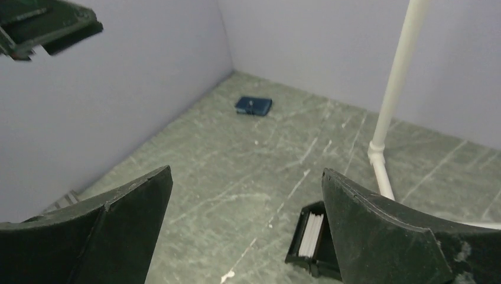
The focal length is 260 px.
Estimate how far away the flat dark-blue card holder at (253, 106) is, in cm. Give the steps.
Physical span ≈ 12.0 cm
Edges: (235, 104), (270, 108)
Span in the image = sqrt((270 - 235)^2 + (108 - 104)^2) = 35 px
Depth = focal length * physical span / span in the image = 260 * 12.0 / 35 = 89.1 cm
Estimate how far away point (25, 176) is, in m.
0.641
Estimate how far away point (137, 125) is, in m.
0.817
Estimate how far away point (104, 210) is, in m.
0.084
